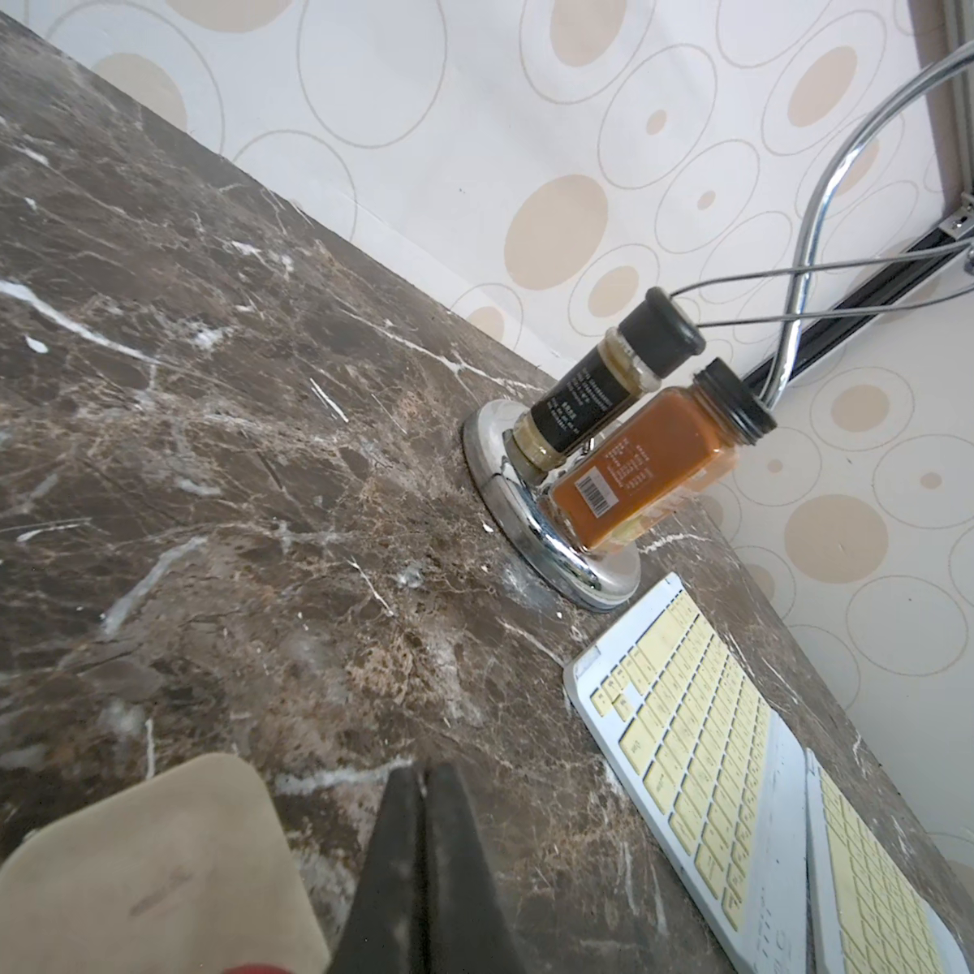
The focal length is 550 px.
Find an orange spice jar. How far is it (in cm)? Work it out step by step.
Position in the image: (671, 448)
Opposite edges: (624, 423), (687, 496)
Apparent span = √((687 - 624)² + (496 - 423)²) = 96 px
Actual span ≈ 4.5 cm
Distance = focal length · actual span / apparent span = 550 · 4.5 / 96 = 25.8 cm
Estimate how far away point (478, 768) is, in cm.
18.6
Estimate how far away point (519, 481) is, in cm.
30.9
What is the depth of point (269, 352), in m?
0.249
